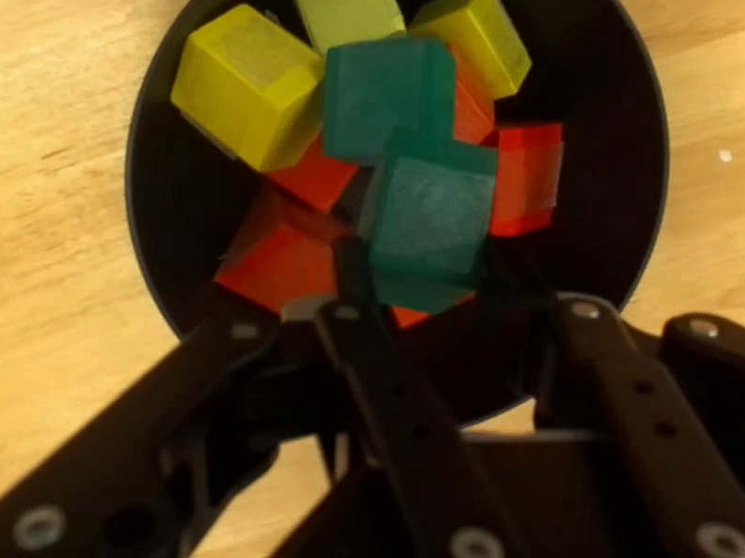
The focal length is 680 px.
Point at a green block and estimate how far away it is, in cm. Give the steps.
Position in the image: (388, 76)
Opposite edges: (324, 101), (454, 101)
Span in pixels = 454 - 324 = 130 px
True span ~ 3.5 cm
Distance = focal length * true span / span in pixels = 680 * 3.5 / 130 = 18.3 cm
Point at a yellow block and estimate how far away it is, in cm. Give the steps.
Position in the image: (252, 71)
Opposite edges: (215, 141), (289, 33)
Span in pixels = sqrt((289 - 215)**2 + (141 - 33)**2) = 131 px
True span ~ 4.0 cm
Distance = focal length * true span / span in pixels = 680 * 4.0 / 131 = 20.8 cm
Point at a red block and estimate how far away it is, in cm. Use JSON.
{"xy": [276, 265], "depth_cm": 23.7}
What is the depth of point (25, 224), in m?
0.273
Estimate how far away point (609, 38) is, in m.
0.212
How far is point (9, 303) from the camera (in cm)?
28.1
